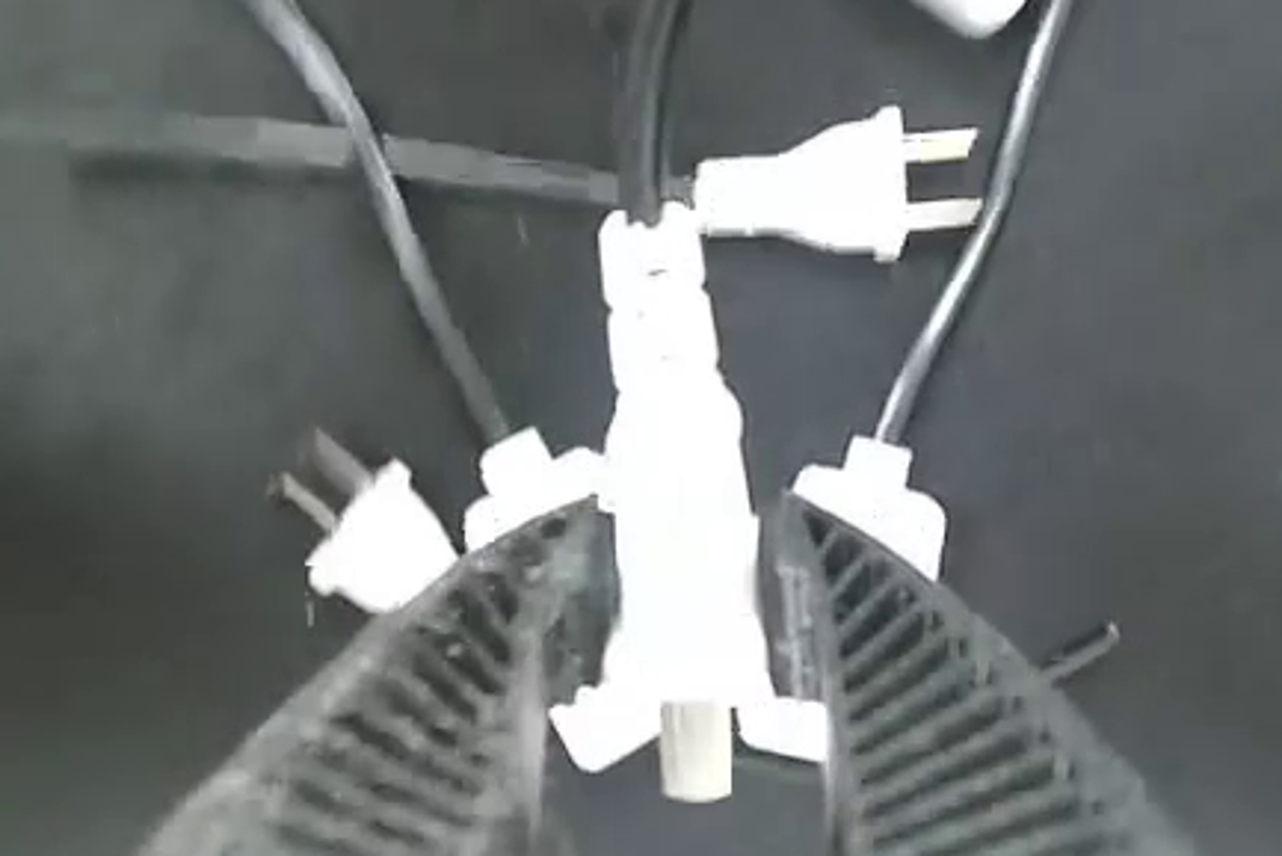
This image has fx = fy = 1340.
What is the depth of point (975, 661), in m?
0.105
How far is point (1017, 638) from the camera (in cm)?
26.8
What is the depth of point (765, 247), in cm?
26.0
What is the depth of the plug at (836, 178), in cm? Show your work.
Physical size ≈ 2.3 cm
Edge pixels: (823, 132), (859, 251)
Size in the image = sqrt((859 - 823)^2 + (251 - 132)^2) = 124 px
Depth = focal length * physical size / size in the image = 1340 * 2.3 / 124 = 24.9 cm
